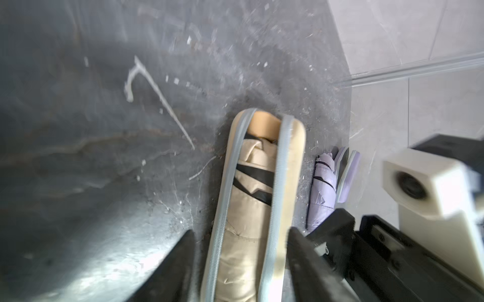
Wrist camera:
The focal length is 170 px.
Tell me whether the jaws would still fall short of the cream oblong rigid zippered sleeve near [291, 162] once pushed 6 centimetres along their axis. Return JSON. -> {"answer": false}
Current distance from fingertips to the lavender folded fabric umbrella near [322, 183]? (Unit: cm) Return JSON. -> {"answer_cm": 30}
Per the end effector's camera, does it need to go up or down to point at the cream oblong rigid zippered sleeve near [291, 162]? Return JSON. -> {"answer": "up"}
So is the cream oblong rigid zippered sleeve near [291, 162] left of the fingers, or right of them? Return JSON. -> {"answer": "right"}
